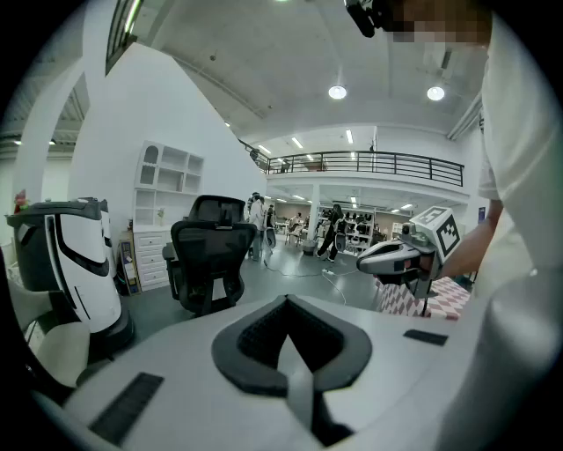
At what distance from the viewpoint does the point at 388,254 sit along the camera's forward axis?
19.2cm

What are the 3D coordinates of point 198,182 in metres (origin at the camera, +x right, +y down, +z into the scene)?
(-1.402, -0.699, 1.905)

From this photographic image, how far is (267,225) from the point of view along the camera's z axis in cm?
297.2

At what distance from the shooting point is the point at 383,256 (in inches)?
7.49

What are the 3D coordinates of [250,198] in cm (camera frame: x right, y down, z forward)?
(-78.3, -62.3, 300.9)

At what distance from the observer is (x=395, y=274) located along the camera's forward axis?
0.592ft

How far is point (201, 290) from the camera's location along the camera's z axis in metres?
0.761

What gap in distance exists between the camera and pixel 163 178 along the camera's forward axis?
4.771 feet

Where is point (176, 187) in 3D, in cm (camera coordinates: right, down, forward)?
(-164.1, -58.3, 166.2)

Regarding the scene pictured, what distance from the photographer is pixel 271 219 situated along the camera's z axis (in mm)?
2998

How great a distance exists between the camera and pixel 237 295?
0.898 m

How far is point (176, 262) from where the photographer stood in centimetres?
79.1
